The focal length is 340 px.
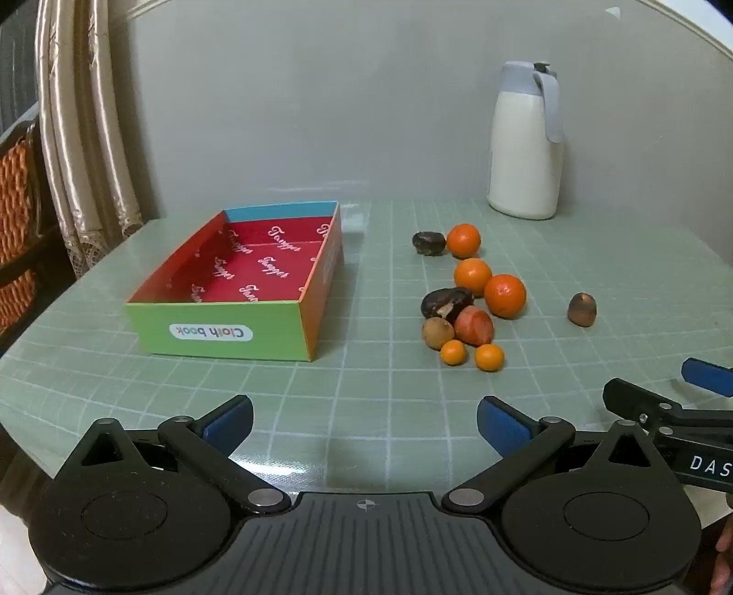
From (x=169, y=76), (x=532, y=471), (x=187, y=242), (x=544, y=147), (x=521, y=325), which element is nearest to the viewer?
(x=532, y=471)

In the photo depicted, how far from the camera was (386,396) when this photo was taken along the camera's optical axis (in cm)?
23.2

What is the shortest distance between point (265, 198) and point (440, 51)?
0.45 m

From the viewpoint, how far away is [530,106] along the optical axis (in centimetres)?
39.3

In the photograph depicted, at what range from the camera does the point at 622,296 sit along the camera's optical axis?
315 millimetres

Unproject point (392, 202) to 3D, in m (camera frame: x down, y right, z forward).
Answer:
(-0.204, 0.049, 0.583)

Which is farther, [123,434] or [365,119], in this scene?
[365,119]

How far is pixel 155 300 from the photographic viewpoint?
0.29m

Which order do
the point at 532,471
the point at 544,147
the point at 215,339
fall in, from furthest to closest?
the point at 544,147 → the point at 215,339 → the point at 532,471

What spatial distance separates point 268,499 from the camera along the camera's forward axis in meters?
0.06

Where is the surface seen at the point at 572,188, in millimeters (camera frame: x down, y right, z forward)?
(-261, 420, 566)

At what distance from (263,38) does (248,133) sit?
20.1 centimetres

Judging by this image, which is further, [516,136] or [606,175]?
[606,175]

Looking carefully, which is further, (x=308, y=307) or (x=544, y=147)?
(x=544, y=147)

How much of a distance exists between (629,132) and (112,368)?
91.9 cm

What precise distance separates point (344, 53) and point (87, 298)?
0.58 m

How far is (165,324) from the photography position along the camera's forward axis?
0.816ft

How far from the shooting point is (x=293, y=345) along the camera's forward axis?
0.25m

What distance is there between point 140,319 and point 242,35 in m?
0.58

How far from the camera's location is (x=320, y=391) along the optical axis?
238 mm

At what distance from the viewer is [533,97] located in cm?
38.4

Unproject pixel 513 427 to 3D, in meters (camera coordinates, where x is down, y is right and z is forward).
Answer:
(0.037, 0.050, 0.103)

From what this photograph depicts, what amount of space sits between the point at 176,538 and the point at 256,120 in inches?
27.11
